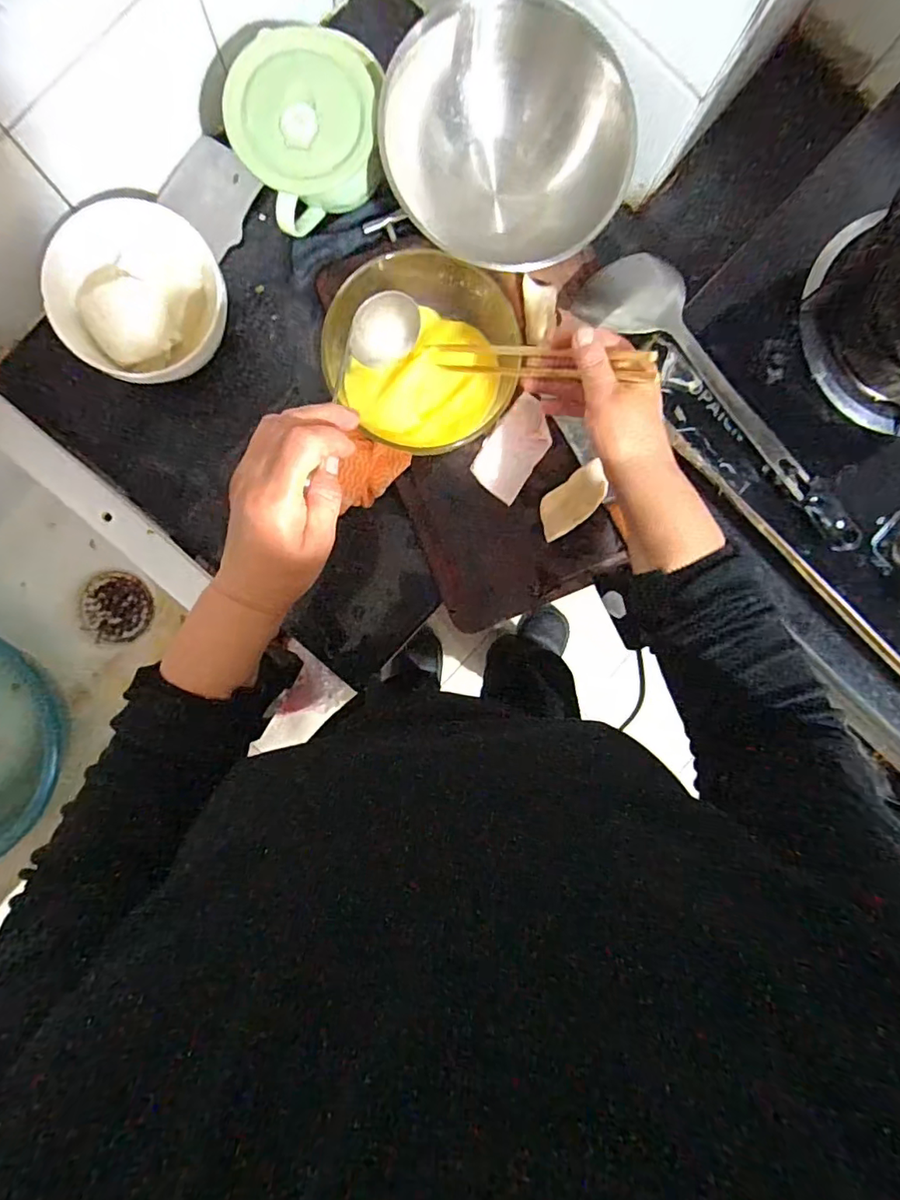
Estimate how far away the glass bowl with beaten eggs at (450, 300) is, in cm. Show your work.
Edge pixels: (421, 245), (421, 455)
Actual size ~ 19.5 cm
Size in pixels = 455 - 245 = 210 px
Focal length ~ 540 px
Distance = focal length * actual size / size in pixels = 540 * 19.5 / 210 = 50.1 cm
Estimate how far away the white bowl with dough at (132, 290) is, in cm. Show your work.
Edge pixels: (135, 196), (137, 384)
Actual size ~ 18.5 cm
Size in pixels = sqrt((137 - 135)**2 + (384 - 196)**2) = 188 px
Distance = focal length * actual size / size in pixels = 540 * 18.5 / 188 = 53.1 cm
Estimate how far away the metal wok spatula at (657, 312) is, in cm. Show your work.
Edge pixels: (582, 285), (860, 534)
Actual size ~ 35.7 cm
Size in pixels = sqrt((860 - 582)**2 + (534 - 285)**2) = 373 px
Distance = focal length * actual size / size in pixels = 540 * 35.7 / 373 = 51.7 cm
